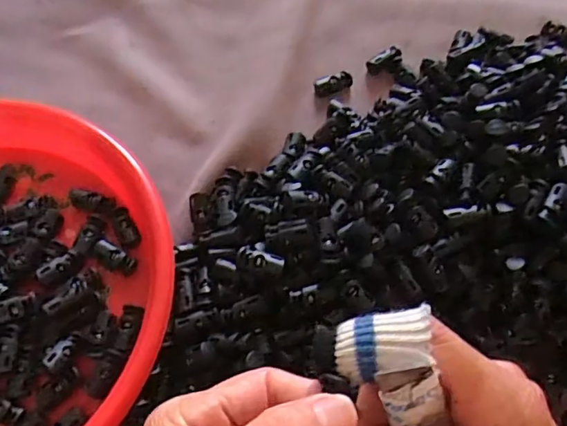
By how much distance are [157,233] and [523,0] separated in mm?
350

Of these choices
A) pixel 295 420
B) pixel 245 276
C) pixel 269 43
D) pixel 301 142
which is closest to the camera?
pixel 295 420

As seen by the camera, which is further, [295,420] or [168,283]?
[168,283]

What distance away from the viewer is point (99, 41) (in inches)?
16.24

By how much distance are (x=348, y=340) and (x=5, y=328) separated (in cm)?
21.5

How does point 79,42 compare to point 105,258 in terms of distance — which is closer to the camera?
point 105,258

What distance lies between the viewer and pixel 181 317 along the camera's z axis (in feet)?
0.99

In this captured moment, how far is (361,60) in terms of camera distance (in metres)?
0.40

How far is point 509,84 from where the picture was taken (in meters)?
0.35

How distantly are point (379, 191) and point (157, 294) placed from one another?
14.4 cm

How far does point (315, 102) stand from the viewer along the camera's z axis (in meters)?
0.39

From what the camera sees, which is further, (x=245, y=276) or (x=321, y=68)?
(x=321, y=68)

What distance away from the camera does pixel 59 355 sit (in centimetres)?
29.7

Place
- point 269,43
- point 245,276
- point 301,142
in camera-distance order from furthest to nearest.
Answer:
point 269,43
point 301,142
point 245,276

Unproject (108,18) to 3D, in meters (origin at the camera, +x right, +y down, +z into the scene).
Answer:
(-0.139, -0.155, 0.422)

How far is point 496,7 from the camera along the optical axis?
43.3 centimetres

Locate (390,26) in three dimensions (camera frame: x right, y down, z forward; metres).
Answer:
(0.084, -0.147, 0.419)

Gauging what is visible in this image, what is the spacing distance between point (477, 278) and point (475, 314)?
0.069ft

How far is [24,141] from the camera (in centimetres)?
35.7

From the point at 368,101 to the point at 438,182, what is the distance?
103mm

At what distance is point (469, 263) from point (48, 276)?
0.25 meters

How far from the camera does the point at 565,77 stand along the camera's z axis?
14.05 inches

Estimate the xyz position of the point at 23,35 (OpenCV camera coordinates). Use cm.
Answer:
(-20.3, -13.8, 41.4)
